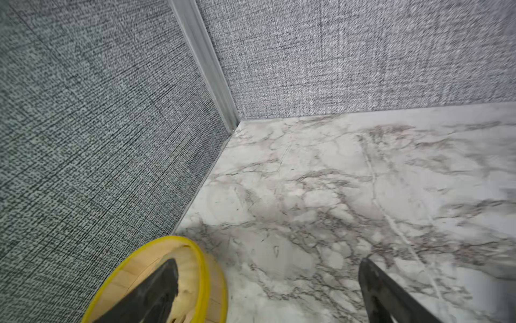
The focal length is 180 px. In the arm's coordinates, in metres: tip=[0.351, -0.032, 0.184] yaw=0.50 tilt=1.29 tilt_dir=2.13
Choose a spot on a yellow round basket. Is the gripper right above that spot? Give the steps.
Yellow round basket: pixel (203, 268)
Where the gripper would land: (295, 322)
Error right in the picture ≈ -0.094 m
Error up in the picture ≈ 0.040 m
Picture right, in the arm's axes = (cos(yaw), sin(yaw)) = (cos(0.50), sin(0.50)) = (0.878, 0.479)
Picture up, in the arm's axes = (-sin(yaw), cos(yaw)) = (-0.479, 0.878)
Move = error right × picture right + error up × picture up = -0.094 × (0.878, 0.479) + 0.040 × (-0.479, 0.878) = (-0.102, -0.010) m
New position = tip + move = (0.351, -0.032) + (-0.102, -0.010) = (0.249, -0.042) m
Length of the move = √((-0.102)² + (-0.010)²) = 0.102 m
Lined up (within 0.02 m)? 0.102 ≥ 0.02, so no
